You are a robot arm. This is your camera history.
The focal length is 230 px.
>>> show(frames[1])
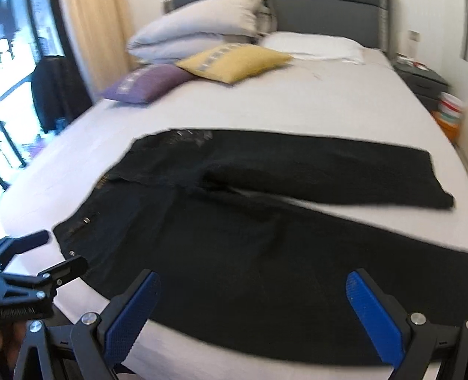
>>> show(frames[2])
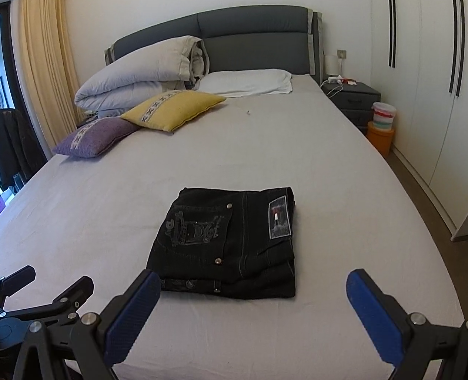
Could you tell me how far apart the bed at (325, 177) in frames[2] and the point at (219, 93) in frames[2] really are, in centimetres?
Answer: 111.7 centimeters.
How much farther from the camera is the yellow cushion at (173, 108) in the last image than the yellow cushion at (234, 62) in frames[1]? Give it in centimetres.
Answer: 14.0 centimeters.
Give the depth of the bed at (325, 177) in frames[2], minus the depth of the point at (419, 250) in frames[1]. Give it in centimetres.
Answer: 32.8 centimeters.
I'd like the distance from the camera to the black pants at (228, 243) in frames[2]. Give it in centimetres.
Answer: 37.9 centimeters.
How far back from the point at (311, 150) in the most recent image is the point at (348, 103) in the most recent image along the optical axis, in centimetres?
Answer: 88.4 centimeters.
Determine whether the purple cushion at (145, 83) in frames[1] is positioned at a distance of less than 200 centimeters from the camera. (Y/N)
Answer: Y.
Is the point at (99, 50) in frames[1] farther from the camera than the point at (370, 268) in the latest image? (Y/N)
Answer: Y.
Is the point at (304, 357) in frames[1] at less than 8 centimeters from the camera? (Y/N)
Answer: N.
